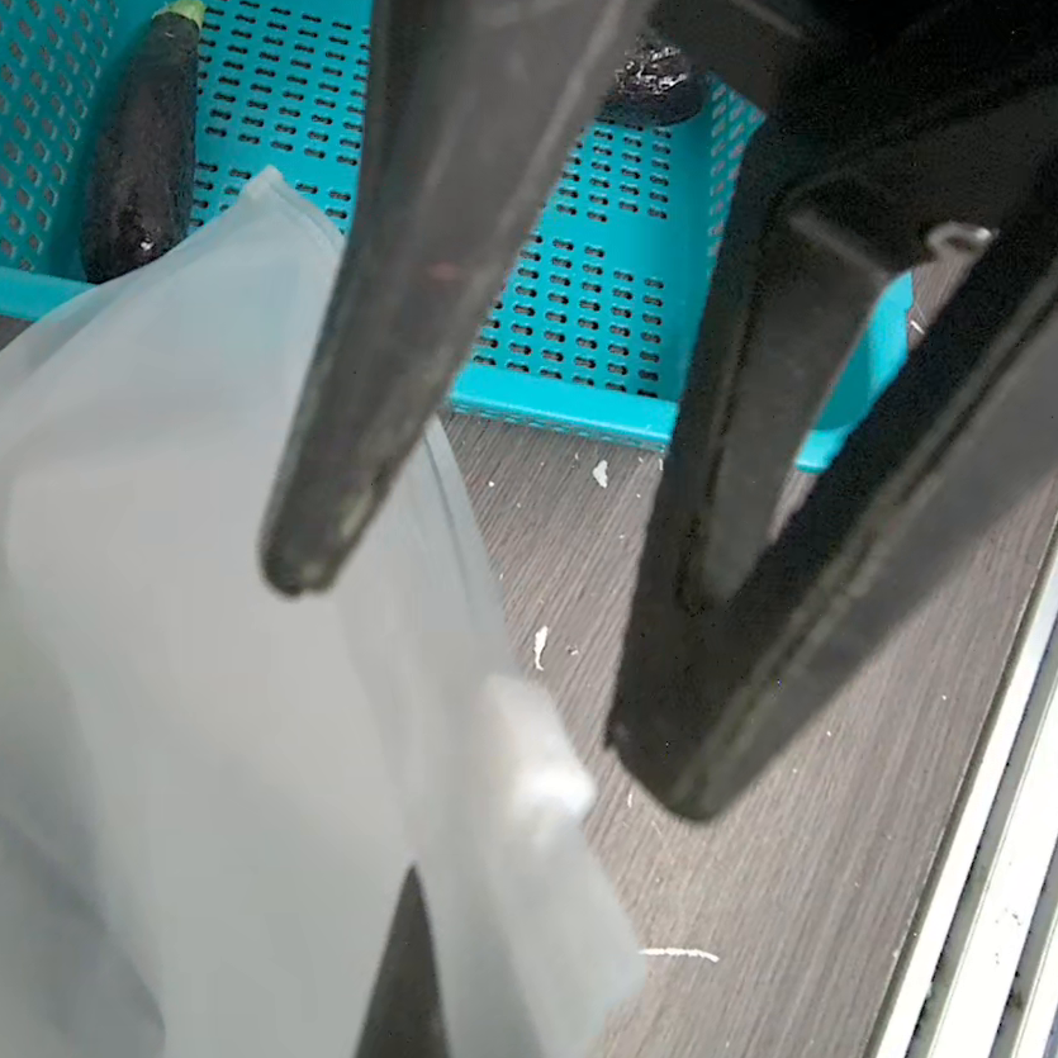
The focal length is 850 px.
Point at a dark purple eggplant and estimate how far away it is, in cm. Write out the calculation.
Pixel: (138, 198)
Edge pixels: (99, 135), (192, 146)
Span in the image = √((192 − 99)² + (146 − 135)²) = 94 px
Physical span ≈ 3.6 cm
Depth = focal length × physical span ÷ span in the image = 850 × 3.6 ÷ 94 = 32.6 cm
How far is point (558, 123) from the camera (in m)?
0.061
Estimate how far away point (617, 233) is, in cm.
40.5
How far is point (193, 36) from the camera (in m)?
0.379
